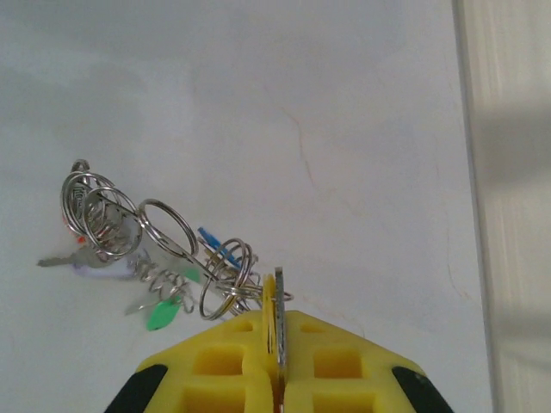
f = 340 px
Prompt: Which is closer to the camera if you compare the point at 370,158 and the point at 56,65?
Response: The point at 56,65.

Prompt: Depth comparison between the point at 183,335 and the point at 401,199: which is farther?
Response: The point at 401,199.

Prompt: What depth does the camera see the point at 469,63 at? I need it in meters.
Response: 0.512 metres.

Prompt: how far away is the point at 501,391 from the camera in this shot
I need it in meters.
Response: 0.506 metres.

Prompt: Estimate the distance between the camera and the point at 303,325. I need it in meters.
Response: 0.082 metres.

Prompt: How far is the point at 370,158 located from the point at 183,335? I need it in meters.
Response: 0.286 metres.

